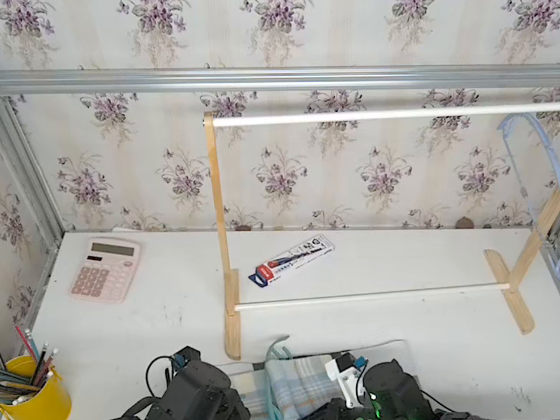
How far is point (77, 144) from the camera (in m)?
1.103
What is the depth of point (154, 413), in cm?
59.2
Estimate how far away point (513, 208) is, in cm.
124.6
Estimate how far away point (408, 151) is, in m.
1.132
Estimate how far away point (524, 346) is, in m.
1.041
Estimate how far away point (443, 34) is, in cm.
94.0
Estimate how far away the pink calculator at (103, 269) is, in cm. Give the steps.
Edge pixels: (99, 299), (107, 239)
Physical span ≈ 13.5 cm
Span in pixels = √((107 − 99)² + (299 − 239)²) = 61 px
Focal length ≈ 520 px
Distance from the camera = focal length × physical span / span in pixels = 520 × 13.5 / 61 = 115.1 cm
